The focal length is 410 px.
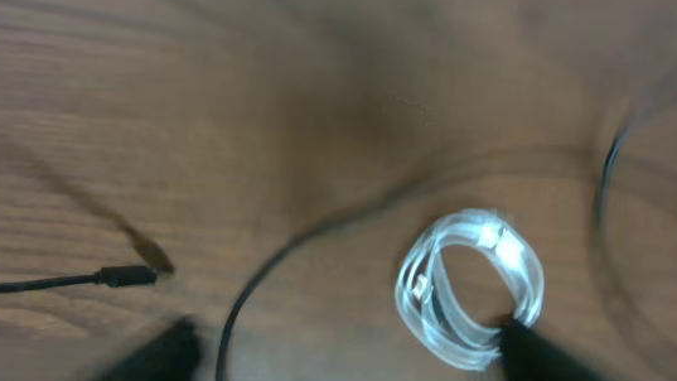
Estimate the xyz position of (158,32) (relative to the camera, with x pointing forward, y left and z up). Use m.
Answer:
(0.288, 0.126, 0.111)

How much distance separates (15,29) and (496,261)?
1.183 feet

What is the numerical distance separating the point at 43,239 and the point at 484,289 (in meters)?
0.280

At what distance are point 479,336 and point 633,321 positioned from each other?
0.348ft

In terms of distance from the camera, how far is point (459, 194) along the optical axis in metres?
0.274

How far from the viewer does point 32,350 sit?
0.800ft

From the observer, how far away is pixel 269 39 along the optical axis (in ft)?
0.954

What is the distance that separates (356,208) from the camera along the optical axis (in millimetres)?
269

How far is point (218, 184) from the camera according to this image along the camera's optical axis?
26.8 cm

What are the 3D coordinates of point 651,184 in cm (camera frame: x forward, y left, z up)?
(28.3, -22.3, 0.4)

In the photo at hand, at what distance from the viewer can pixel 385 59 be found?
292 mm

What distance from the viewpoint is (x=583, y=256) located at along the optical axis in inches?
10.62

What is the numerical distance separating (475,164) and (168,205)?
206 millimetres

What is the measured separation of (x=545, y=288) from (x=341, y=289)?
0.441 feet

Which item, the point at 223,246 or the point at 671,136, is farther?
the point at 671,136

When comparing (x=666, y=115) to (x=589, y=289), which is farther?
(x=666, y=115)

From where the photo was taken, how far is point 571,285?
0.871 feet

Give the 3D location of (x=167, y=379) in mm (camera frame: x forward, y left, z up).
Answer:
(87, 36, -40)

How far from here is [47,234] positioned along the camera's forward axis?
257 mm

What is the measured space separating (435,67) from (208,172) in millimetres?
174
